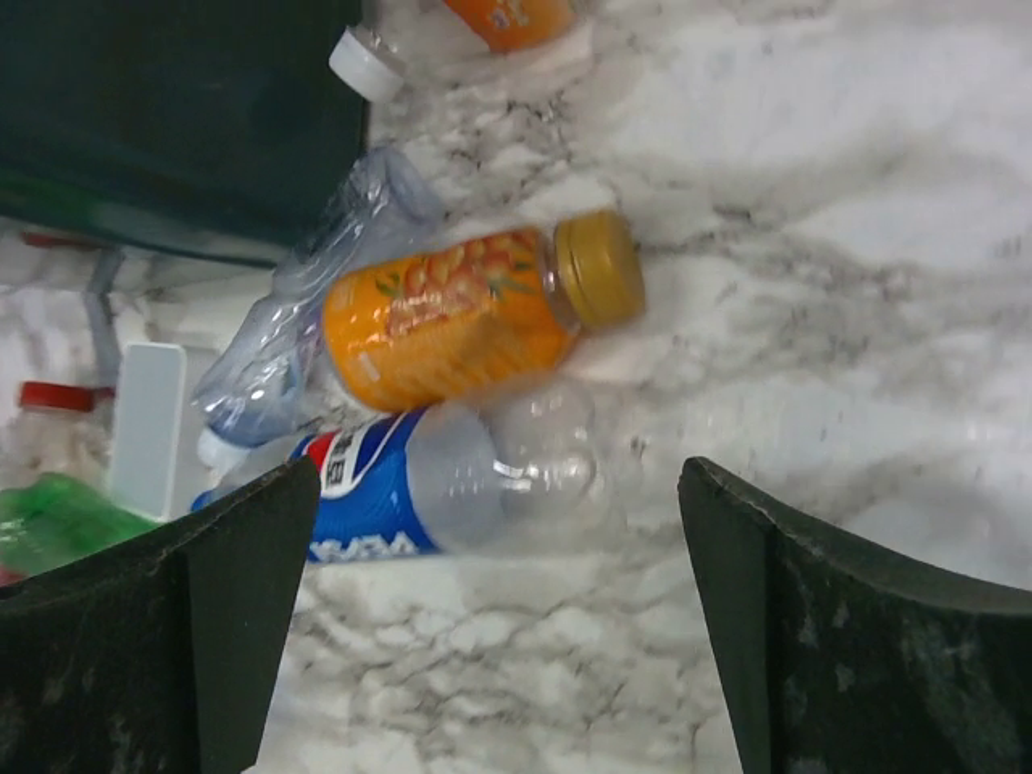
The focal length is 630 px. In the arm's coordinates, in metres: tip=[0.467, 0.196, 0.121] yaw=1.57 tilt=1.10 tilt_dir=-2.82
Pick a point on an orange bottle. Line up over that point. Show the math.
Orange bottle: pixel (424, 329)
Where the gripper would land: (654, 474)
Offset right in the picture ≈ -0.058 m
Offset up in the picture ≈ 0.051 m
Picture right, in the arm's axes = (cos(yaw), sin(yaw)) = (cos(1.57), sin(1.57)) = (0.001, 1.000)
Picture up, in the arm's axes = (-sin(yaw), cos(yaw)) = (-1.000, 0.001)
Move = offset right × picture right + offset up × picture up = -0.058 × (0.001, 1.000) + 0.051 × (-1.000, 0.001) = (-0.051, -0.058) m
New position = tip + move = (0.467, 0.196) + (-0.051, -0.058) = (0.416, 0.138) m
Distance to move = √((-0.051)² + (-0.058)²) = 0.077 m
Lined up to begin with (within 0.02 m)? 0.077 ≥ 0.02, so no
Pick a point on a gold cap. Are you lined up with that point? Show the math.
Gold cap: pixel (597, 257)
Where the gripper would land: (654, 474)
Offset right in the picture ≈ 0.000 m
Offset up in the picture ≈ 0.070 m
Picture right, in the arm's axes = (cos(yaw), sin(yaw)) = (cos(1.57), sin(1.57)) = (0.001, 1.000)
Picture up, in the arm's axes = (-sin(yaw), cos(yaw)) = (-1.000, 0.001)
Move = offset right × picture right + offset up × picture up = 0.000 × (0.001, 1.000) + 0.070 × (-1.000, 0.001) = (-0.070, 0.000) m
New position = tip + move = (0.467, 0.196) + (-0.070, 0.000) = (0.397, 0.196) m
Distance to move = √((-0.070)² + 0.000²) = 0.070 m
Lined up (within 0.02 m)? 0.070 ≥ 0.02, so no
